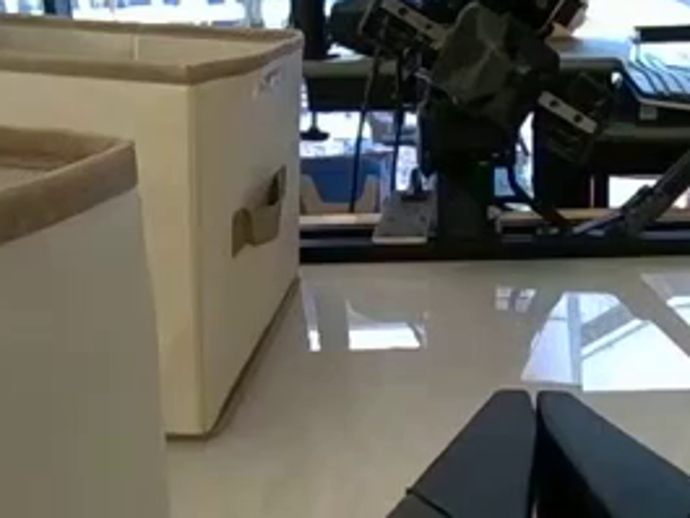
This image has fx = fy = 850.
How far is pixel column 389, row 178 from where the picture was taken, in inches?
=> Pixel column 389, row 178 sits about 35.8 in away.
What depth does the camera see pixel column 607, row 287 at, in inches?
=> Estimated at 26.4 in.
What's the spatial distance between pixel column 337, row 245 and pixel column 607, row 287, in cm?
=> Just about 25.3 cm.
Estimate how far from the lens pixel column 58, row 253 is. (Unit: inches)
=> Estimated at 6.8 in.
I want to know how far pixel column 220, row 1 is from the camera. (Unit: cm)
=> It's 349.2 cm away.
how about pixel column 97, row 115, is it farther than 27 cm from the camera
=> Yes.
